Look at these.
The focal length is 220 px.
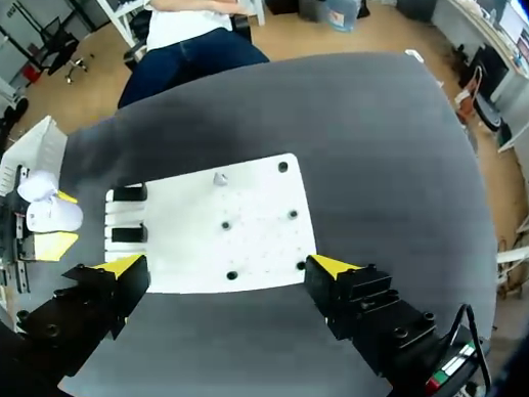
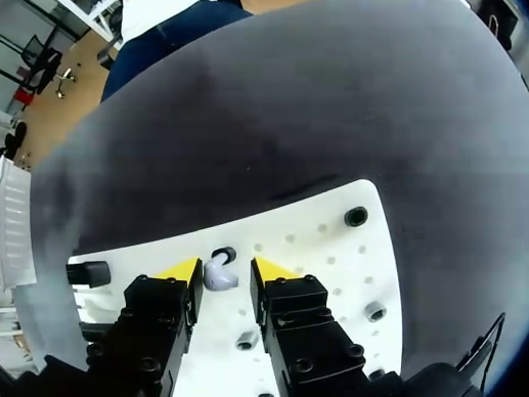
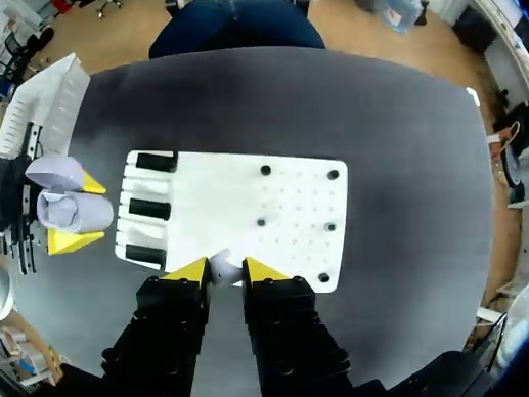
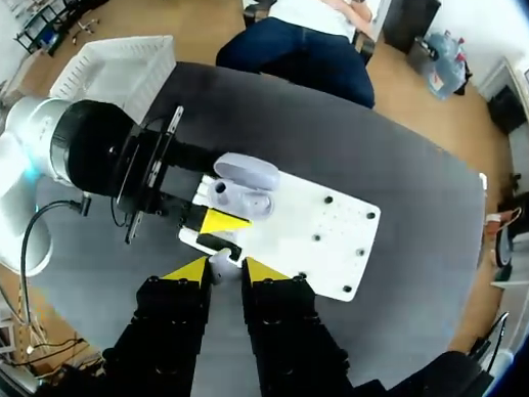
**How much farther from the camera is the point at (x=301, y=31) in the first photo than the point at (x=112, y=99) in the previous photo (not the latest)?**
1105 mm

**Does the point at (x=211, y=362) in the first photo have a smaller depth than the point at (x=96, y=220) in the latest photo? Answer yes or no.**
Yes

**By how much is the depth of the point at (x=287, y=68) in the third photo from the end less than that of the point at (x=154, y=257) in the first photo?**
106 mm

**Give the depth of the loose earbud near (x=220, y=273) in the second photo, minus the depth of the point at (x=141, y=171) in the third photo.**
-170 mm

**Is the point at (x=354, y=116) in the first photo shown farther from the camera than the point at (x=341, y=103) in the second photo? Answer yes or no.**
Yes

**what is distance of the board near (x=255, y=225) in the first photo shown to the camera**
261 mm

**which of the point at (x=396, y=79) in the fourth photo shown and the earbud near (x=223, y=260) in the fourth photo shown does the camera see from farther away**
The point at (x=396, y=79) in the fourth photo shown

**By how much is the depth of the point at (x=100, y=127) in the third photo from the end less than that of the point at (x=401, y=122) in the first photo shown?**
102 mm

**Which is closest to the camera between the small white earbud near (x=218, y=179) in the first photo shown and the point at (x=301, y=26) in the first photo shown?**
The small white earbud near (x=218, y=179) in the first photo shown

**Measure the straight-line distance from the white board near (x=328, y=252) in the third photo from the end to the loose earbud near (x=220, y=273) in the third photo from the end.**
65 mm

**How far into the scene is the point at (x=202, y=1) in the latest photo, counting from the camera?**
1519 mm

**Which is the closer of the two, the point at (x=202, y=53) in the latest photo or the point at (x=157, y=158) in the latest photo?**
The point at (x=157, y=158) in the latest photo

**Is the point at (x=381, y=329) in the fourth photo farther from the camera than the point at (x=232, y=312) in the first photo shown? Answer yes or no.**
Yes

